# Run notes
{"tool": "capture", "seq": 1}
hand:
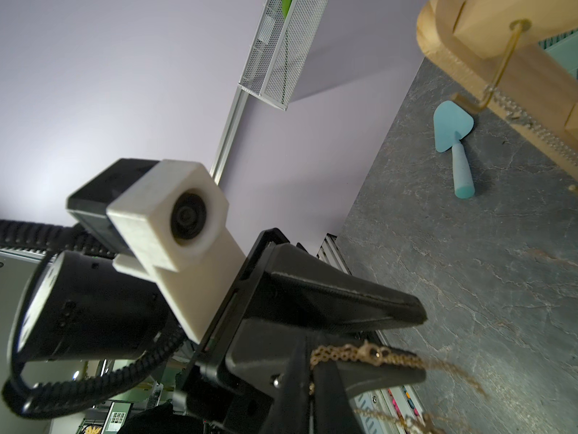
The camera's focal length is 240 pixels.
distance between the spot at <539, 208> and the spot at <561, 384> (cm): 17
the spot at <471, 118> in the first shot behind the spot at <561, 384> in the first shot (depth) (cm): 16
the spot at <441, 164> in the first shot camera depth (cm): 42
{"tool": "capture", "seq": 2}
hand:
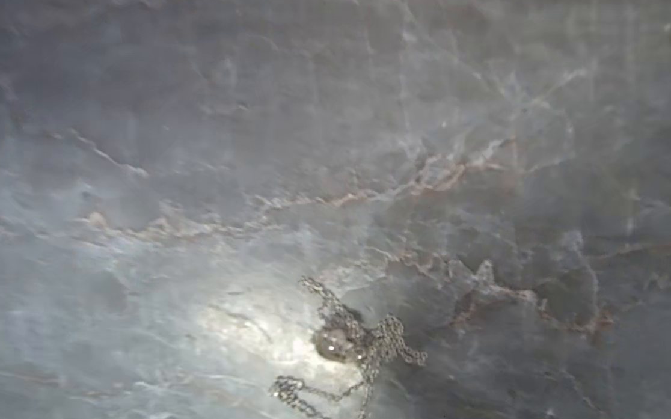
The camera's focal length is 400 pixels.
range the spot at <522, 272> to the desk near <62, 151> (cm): 15
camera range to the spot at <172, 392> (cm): 14
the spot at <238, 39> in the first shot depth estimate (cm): 56
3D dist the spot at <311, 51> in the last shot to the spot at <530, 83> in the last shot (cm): 6
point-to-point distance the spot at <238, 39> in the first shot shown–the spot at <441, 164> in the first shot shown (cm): 51
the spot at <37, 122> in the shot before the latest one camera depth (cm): 58
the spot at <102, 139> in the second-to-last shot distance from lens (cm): 61
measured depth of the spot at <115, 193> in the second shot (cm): 15
